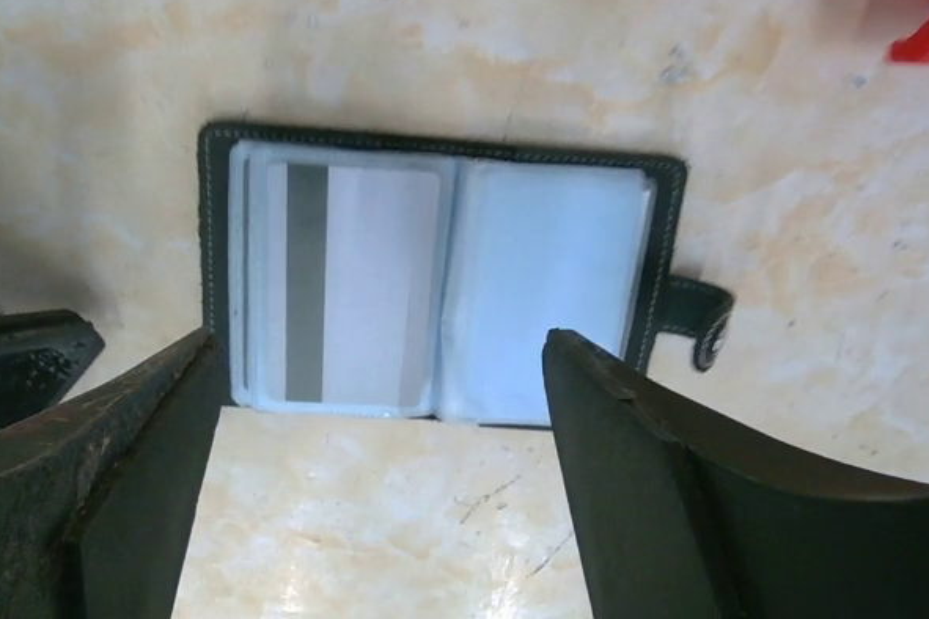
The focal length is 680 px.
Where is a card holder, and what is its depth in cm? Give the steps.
Position in the image: (406, 250)
Edge pixels: (204, 262), (728, 295)
Span in the image = √((728 − 204)² + (295 − 262)²) = 525 px
Physical span ≈ 17.8 cm
Depth = focal length × physical span / span in the image = 680 × 17.8 / 525 = 23.1 cm
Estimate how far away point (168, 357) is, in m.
0.12
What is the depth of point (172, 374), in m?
0.12
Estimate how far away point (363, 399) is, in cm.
24.0
